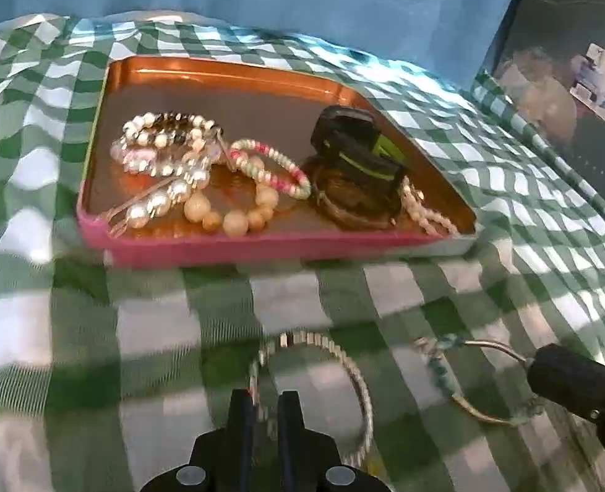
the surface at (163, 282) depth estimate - 153 mm.
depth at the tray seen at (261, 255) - 178 mm.
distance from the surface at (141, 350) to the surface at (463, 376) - 150 mm.
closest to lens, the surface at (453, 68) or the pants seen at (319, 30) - No pants visible.
